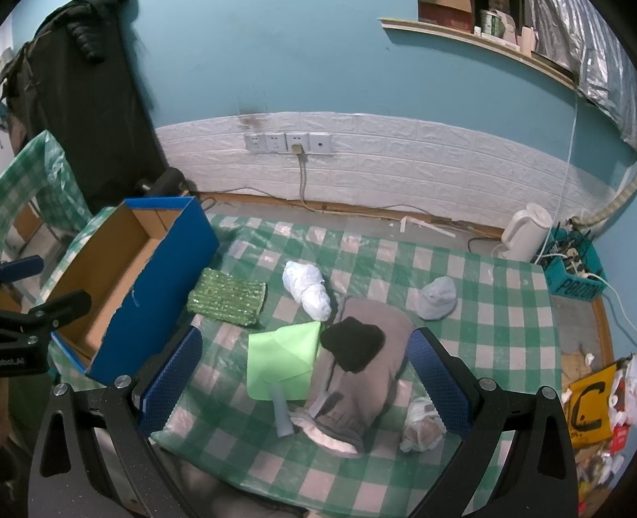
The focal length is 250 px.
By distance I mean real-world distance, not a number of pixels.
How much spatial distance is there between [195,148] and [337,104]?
66.5 cm

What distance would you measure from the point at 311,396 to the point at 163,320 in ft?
0.766

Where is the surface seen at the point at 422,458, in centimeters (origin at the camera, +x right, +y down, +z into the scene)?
(12.7, 23.4, 21.3)

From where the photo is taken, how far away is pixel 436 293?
309 mm

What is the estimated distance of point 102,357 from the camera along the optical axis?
0.198 metres

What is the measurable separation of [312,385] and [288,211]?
0.880 metres

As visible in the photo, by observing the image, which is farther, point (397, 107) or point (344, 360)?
point (397, 107)

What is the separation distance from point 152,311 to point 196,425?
0.164 metres

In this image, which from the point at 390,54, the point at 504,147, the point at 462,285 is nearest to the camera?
the point at 462,285

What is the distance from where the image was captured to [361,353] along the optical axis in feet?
0.836

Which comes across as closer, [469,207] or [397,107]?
[397,107]

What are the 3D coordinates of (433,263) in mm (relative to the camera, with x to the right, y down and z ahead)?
(186, 8, 384)

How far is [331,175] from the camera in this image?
93.9 cm

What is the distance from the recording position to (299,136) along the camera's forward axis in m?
0.839

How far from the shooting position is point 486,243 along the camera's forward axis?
2.917 ft

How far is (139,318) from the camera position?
26.3 centimetres

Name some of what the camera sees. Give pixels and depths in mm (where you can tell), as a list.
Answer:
- dark coat (87,94)
- light green sheet (284,359): 309 mm
- pale blue cap (437,298): 306 mm
- white kettle (522,234): 672 mm
- green knitted cloth (228,296): 347 mm
- grey garment (364,374): 259 mm

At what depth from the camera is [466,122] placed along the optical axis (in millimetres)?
626
